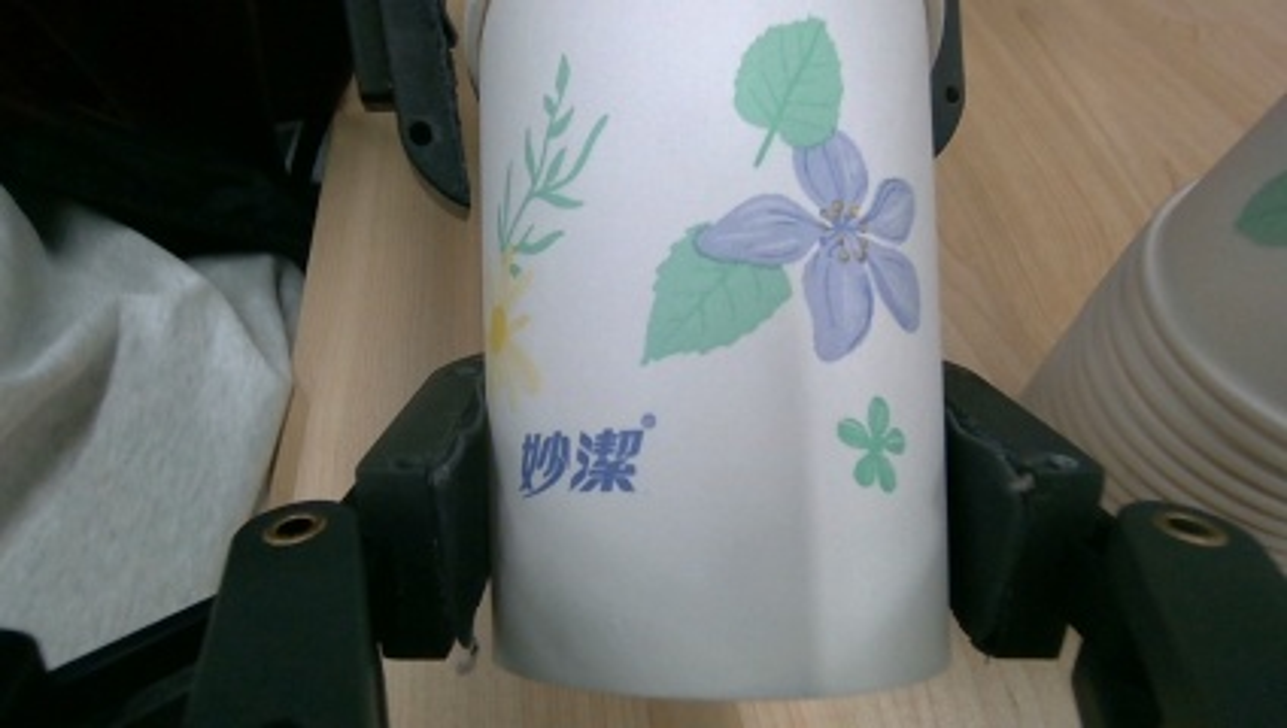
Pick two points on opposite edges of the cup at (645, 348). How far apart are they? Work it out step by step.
Physical size ≈ 5.3 cm
Edge pixels: (487, 353), (939, 340)
Size in pixels = √((939 - 487)² + (353 - 340)²) = 452 px
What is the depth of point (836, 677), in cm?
6.7
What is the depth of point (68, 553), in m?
0.18
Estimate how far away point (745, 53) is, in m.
0.07
